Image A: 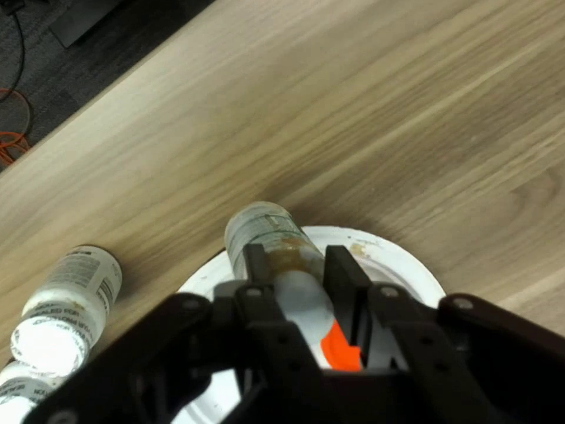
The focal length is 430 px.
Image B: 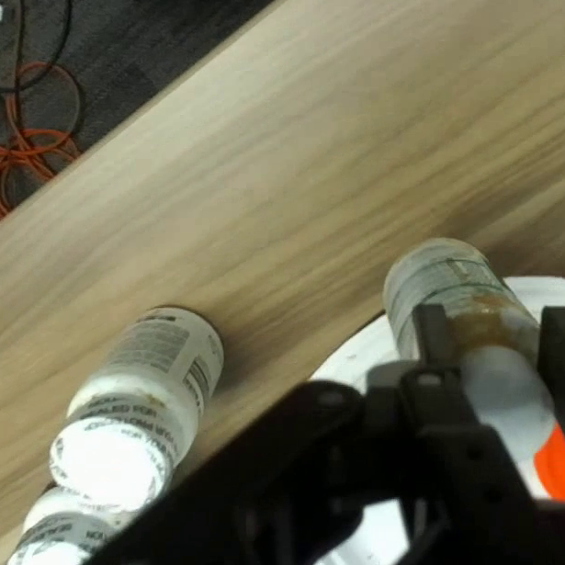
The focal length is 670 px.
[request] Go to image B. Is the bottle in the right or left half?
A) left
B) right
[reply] A)
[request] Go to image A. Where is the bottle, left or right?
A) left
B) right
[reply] A)
